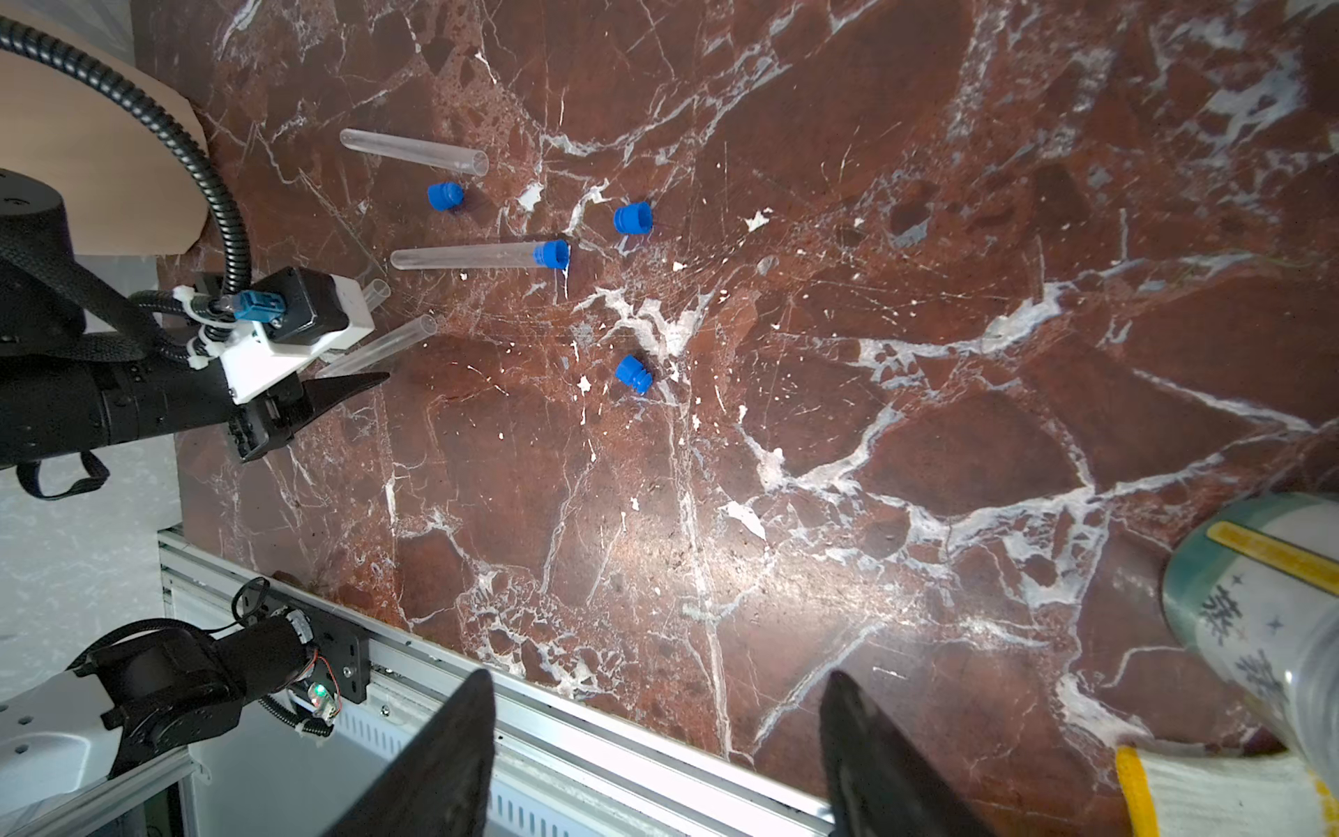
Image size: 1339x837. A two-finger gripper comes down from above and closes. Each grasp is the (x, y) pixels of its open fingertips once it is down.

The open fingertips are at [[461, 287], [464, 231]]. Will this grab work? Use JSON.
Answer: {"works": true}

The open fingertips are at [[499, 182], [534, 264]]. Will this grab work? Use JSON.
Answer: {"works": false, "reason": "slips"}

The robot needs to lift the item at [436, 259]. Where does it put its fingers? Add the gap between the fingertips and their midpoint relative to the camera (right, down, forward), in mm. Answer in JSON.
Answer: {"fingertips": [[457, 233], [457, 286]], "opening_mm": 35, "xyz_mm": [-145, -112, 348]}

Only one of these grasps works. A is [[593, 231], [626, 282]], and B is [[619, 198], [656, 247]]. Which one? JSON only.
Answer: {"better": "B", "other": "misses"}

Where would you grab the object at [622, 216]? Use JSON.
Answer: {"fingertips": [[635, 255], [636, 189]]}

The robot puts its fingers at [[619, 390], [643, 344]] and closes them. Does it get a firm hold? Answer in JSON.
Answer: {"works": true}

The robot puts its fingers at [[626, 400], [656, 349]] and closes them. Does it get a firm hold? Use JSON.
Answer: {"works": true}

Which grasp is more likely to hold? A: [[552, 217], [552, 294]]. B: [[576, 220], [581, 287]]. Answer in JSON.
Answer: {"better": "A", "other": "slips"}

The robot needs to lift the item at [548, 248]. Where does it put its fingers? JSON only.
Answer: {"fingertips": [[548, 284], [562, 221]]}

